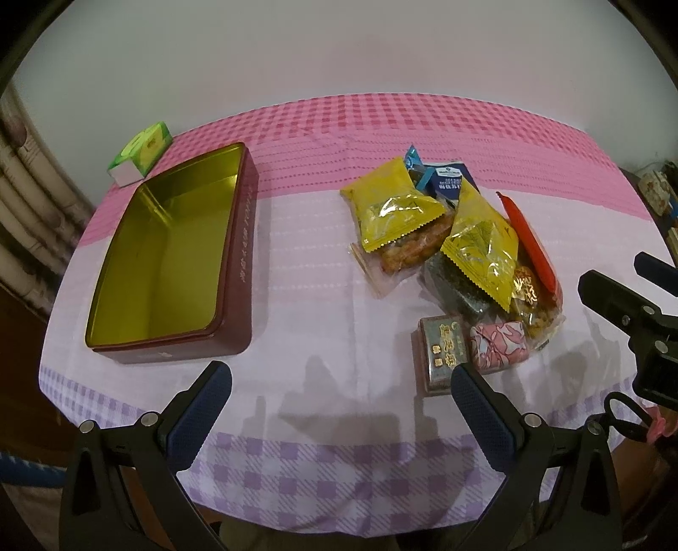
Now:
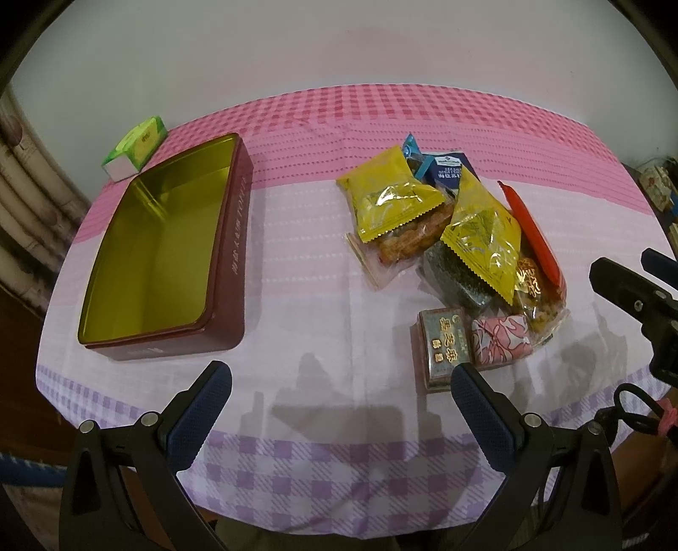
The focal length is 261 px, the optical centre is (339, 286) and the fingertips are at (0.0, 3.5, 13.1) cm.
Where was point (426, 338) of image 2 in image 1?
[426, 344]
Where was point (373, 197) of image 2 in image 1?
[377, 208]
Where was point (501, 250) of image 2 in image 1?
[498, 260]
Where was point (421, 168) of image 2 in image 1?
[422, 179]
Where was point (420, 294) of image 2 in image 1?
[421, 302]
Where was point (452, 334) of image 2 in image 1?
[451, 340]
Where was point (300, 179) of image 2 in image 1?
[305, 188]
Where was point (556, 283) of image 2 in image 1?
[552, 291]
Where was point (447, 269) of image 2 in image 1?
[446, 278]
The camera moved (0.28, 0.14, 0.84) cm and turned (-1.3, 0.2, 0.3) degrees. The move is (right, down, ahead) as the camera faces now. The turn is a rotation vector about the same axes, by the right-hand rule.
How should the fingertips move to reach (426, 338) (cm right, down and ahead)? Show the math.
In image 1: (426, 344)
Lens distortion: small
With the camera's turn undone = (426, 344) rotated by (1.3, -0.2, -0.3) degrees = (425, 337)
Disparity in x = 425 − 426 = -1 px, too small to triangulate
Depth ≈ 15.1 cm
Right of the camera ≈ 5.3 cm
Down from the camera ≈ 3.2 cm
Offset = (right, down, depth) − fingertips = (5.3, 3.2, 15.1) − (0.0, 3.5, 13.1) = (5.3, -0.3, 2.0) cm
Would closing now pinch that exact spot? no
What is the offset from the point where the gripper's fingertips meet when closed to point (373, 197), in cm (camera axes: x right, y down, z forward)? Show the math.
In image 1: (377, 208)
Lens distortion: small
With the camera's turn undone = (377, 208) rotated by (1.3, -0.2, -0.3) degrees = (376, 201)
Disparity in y = 201 − 197 = 4 px, too small to triangulate
Depth ≈ 20.1 cm
Right of the camera ≈ 2.8 cm
Down from the camera ≈ -7.2 cm
Offset = (right, down, depth) − fingertips = (2.8, -7.2, 20.1) − (0.0, 3.5, 13.1) = (2.8, -10.7, 7.0) cm
Would closing now pinch that exact spot? no
